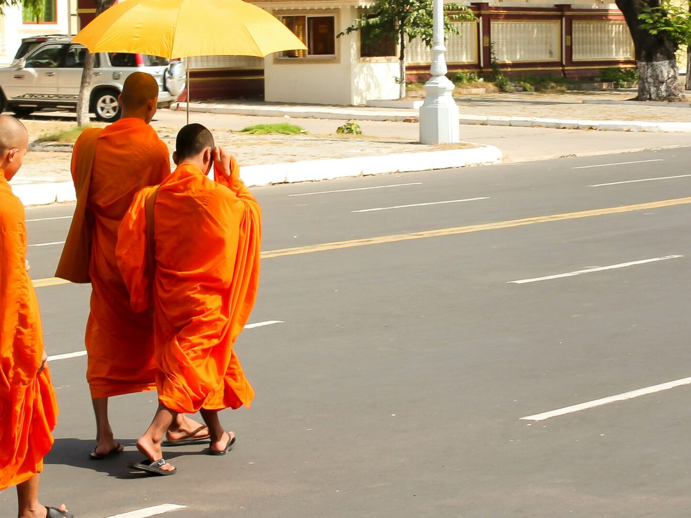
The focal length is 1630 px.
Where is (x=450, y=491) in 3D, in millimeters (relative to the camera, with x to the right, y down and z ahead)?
(444, 975, 6908)

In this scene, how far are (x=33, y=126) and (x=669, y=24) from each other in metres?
15.8

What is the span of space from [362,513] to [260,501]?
495 mm

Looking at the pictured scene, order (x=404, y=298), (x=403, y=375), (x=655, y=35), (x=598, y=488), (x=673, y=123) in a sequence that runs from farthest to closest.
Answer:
(x=655, y=35)
(x=673, y=123)
(x=404, y=298)
(x=403, y=375)
(x=598, y=488)

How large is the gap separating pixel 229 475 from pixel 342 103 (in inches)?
1243

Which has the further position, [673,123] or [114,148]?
[673,123]

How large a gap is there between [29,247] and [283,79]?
24765 mm

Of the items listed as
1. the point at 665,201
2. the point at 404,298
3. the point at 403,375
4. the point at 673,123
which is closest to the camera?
the point at 403,375

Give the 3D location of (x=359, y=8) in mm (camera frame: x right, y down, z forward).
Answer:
(329, -5919, 38118)

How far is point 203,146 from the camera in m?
7.40

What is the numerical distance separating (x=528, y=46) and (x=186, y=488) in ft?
128

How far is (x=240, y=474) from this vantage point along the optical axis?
733 centimetres

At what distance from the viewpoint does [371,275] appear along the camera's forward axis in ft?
42.9

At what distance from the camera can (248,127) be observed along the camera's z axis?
30.6 m

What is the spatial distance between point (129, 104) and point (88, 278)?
0.88 meters

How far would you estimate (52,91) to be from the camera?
34826mm

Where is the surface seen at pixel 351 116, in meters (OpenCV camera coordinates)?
(0.12, -3.08, 35.11)

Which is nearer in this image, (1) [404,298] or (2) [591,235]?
(1) [404,298]

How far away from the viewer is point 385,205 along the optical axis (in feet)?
62.2

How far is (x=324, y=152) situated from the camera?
26.0 metres

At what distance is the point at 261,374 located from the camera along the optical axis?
9.42 metres

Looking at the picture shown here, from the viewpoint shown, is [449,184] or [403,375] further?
[449,184]

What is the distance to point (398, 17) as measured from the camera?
3773cm
